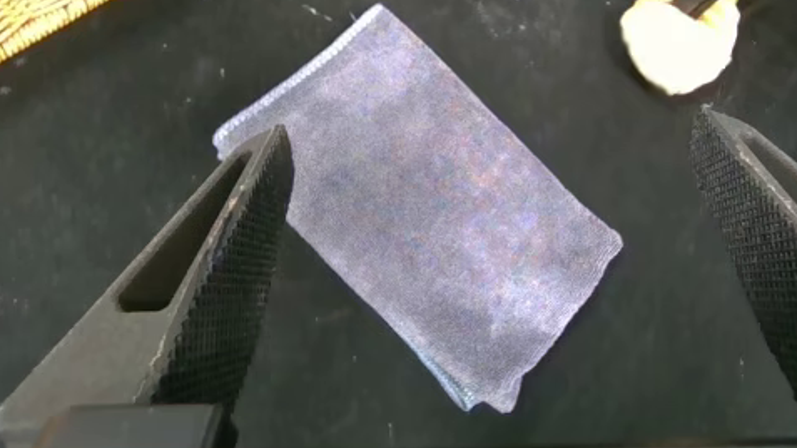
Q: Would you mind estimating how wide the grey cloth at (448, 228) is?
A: 11.2cm
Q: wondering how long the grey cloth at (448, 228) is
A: 17.8cm
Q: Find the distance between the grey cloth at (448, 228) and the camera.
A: 25.6cm
